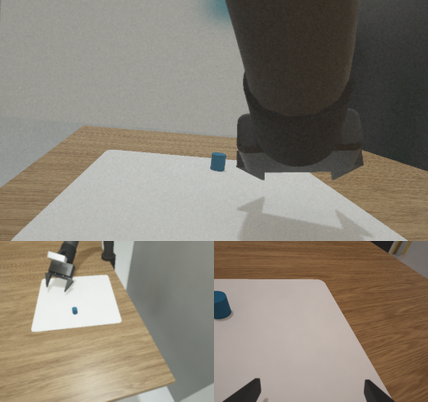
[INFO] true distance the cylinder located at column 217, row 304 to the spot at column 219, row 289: 6.4cm.
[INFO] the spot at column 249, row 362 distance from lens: 14.0cm.
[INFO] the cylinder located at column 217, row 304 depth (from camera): 15.5cm.
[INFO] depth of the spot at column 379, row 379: 15.5cm.
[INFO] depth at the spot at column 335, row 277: 29.4cm.
